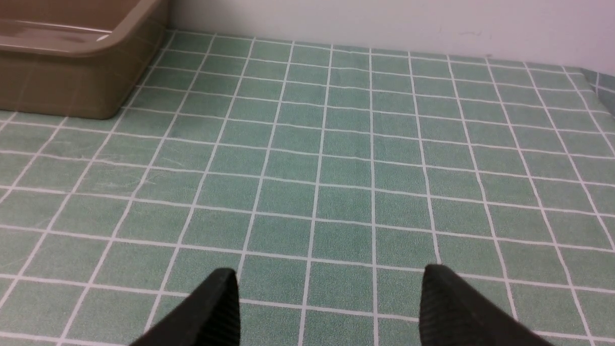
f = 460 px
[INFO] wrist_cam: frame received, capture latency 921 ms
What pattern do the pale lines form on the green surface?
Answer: A grid of squares
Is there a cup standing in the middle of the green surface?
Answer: No, there is no cup on the green surface.
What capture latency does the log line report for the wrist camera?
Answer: 921 ms
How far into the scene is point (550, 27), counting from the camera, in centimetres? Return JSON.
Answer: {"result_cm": 52.9}
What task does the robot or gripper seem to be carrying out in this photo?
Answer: No clear task visible
